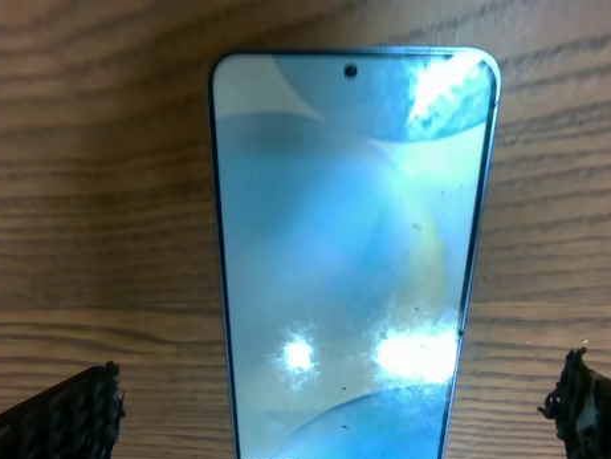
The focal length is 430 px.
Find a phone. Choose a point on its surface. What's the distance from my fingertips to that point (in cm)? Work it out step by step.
Where the fingertips would meet: pixel (321, 391), depth ≈ 9.5 cm
Phone: pixel (345, 239), depth ≈ 12.3 cm
Ahead = object depth − fingertip depth = 12.3 − 9.5 = 2.8 cm
Right of the fingertips ≈ 0.6 cm
Down from the fingertips ≈ -3.4 cm
Straight-line distance = √(ahead² + right² + down²) = √(2.8² + 0.6² + (-3.4)²) = 4.4 cm
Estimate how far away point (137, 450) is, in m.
0.168
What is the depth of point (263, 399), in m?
0.146
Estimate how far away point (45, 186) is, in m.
0.130
